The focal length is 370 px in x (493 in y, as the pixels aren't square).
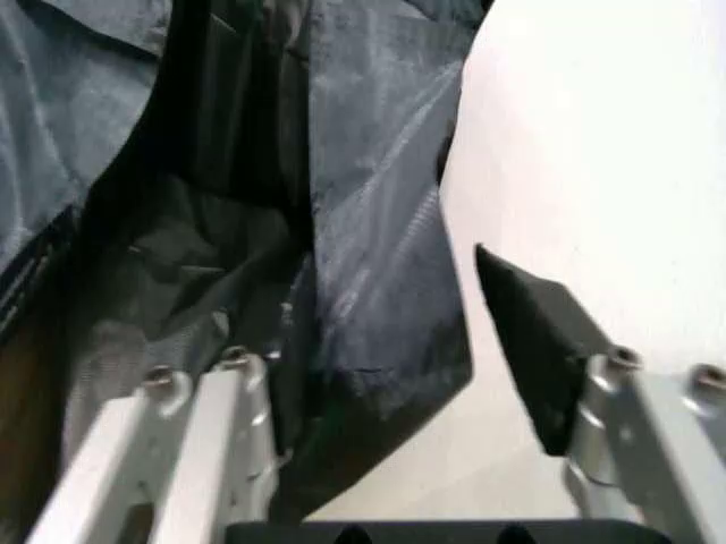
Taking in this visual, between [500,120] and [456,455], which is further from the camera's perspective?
[456,455]

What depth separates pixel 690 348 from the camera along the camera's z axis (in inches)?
13.94

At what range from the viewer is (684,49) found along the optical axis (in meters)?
0.29

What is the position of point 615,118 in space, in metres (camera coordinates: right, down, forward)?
(0.212, -0.100, 0.302)

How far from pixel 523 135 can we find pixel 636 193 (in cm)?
11.2

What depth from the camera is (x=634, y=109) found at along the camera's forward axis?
0.987 ft

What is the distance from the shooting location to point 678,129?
30.6 cm

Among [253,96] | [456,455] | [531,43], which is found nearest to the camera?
[253,96]

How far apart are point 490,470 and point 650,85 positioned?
301mm

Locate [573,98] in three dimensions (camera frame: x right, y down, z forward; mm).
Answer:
(175, -111, 298)

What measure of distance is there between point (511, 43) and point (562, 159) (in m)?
0.09

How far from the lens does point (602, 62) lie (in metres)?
0.29

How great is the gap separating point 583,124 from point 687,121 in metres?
0.09

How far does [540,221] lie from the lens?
32.1cm

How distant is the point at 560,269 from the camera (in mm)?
331

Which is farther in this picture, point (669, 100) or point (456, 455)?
point (456, 455)

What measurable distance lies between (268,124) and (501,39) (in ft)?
0.63

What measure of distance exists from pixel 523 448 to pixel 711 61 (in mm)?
299

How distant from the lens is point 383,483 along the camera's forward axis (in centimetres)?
38.1

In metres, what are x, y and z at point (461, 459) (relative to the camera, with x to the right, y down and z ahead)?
(0.104, 0.140, 0.377)

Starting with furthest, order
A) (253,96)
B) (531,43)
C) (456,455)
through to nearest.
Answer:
(456,455) > (531,43) > (253,96)

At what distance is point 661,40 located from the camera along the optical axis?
289 mm

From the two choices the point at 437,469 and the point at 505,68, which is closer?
the point at 505,68
